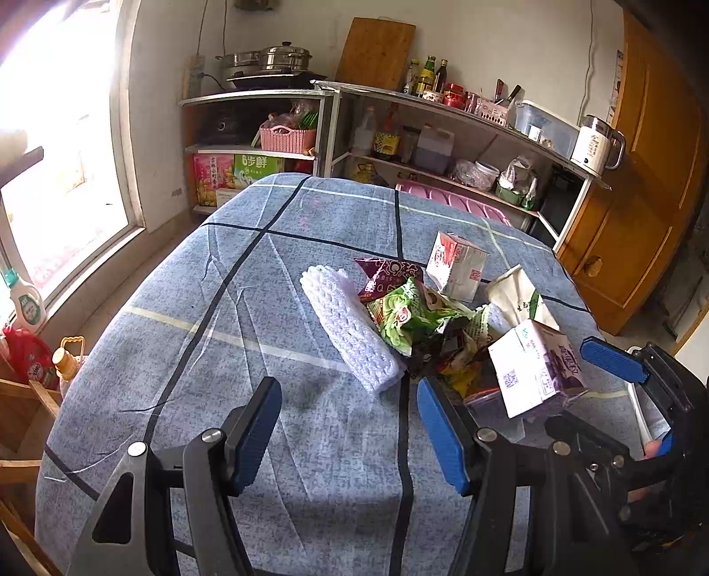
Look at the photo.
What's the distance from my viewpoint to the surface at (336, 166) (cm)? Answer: Around 105.6 centimetres
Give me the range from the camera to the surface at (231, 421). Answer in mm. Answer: Around 83 millimetres
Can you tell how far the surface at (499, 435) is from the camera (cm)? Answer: Around 7.2 centimetres
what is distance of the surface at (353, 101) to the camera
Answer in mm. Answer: Around 994 millimetres
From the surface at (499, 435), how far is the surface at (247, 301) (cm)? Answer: Around 21.0 centimetres
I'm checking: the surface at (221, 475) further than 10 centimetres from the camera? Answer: No
